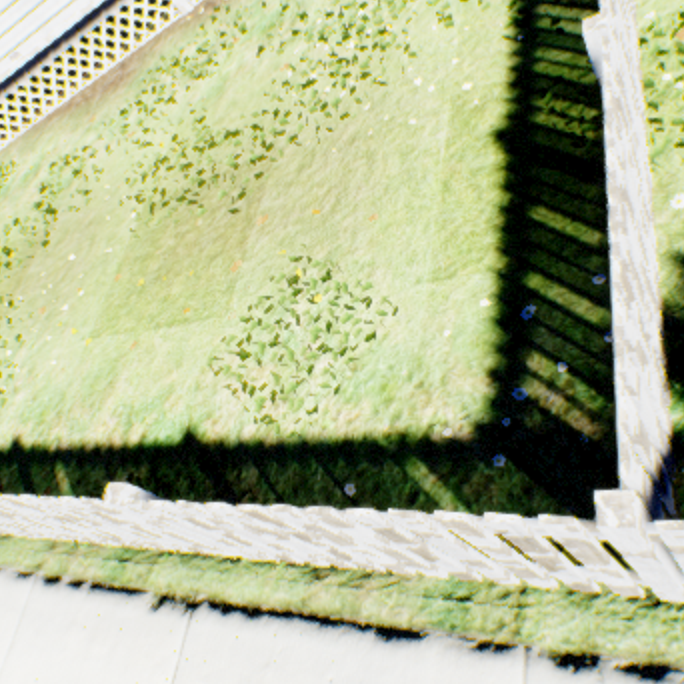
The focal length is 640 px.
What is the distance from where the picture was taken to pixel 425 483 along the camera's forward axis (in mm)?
3991

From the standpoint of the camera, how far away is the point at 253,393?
512cm

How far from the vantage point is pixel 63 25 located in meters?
9.91

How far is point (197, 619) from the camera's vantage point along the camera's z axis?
4277 mm

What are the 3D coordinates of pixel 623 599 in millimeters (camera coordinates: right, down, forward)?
(1327, 1205, 3129)

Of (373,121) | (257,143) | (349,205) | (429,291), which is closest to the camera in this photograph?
(429,291)

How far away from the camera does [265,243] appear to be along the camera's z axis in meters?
6.03

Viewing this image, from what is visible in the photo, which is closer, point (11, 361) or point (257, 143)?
point (257, 143)

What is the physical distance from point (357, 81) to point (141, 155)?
345cm

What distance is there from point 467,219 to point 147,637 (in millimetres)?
3719

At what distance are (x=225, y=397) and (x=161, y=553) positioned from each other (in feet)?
4.15

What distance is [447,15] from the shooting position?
20.6ft

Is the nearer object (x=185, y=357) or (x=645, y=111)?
(x=645, y=111)

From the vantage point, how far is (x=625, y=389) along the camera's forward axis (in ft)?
8.18

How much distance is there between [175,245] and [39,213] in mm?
3702

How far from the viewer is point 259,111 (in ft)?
24.0

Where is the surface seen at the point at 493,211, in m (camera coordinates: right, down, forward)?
(1.12, -0.99, 4.74)

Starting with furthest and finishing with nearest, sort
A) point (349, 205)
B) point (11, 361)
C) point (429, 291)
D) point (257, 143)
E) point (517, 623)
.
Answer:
point (11, 361) > point (257, 143) > point (349, 205) > point (429, 291) > point (517, 623)

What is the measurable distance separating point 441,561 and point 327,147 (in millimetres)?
4349

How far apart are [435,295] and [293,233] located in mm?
1797

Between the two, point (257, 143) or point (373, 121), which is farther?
point (257, 143)

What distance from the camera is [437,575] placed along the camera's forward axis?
3555 mm

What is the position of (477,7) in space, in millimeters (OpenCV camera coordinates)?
(1309, -3281, 6072)
